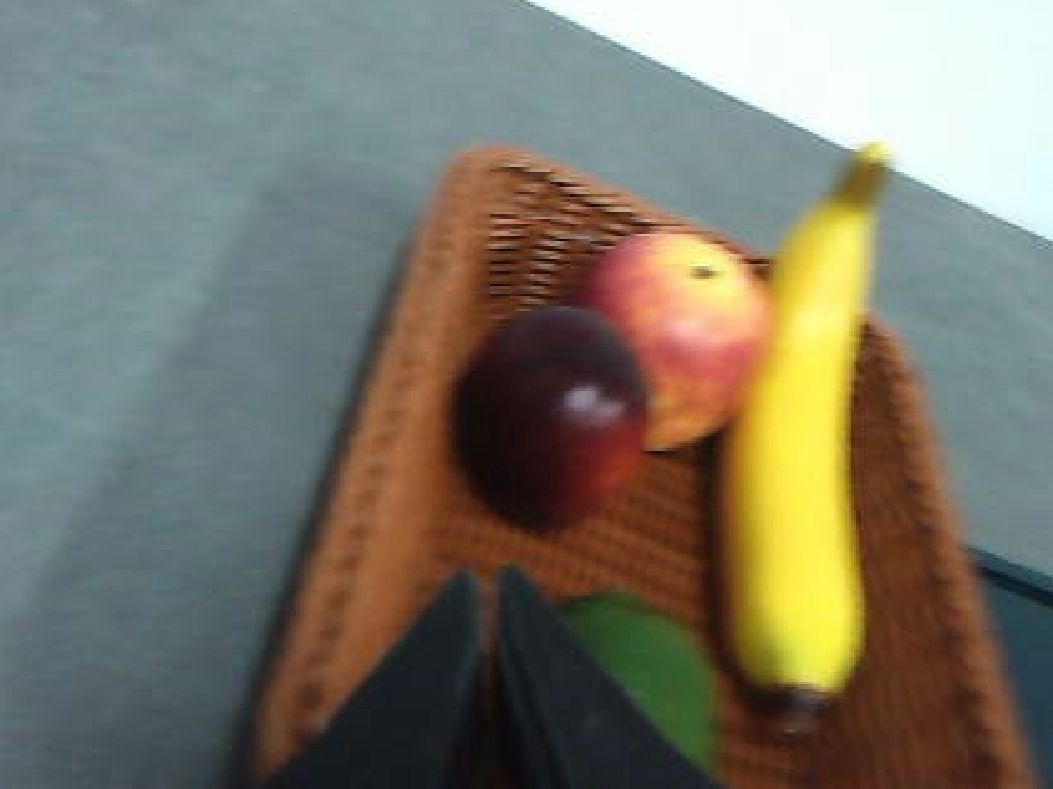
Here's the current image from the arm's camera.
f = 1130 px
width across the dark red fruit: 59 millimeters
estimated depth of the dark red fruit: 336 millimeters
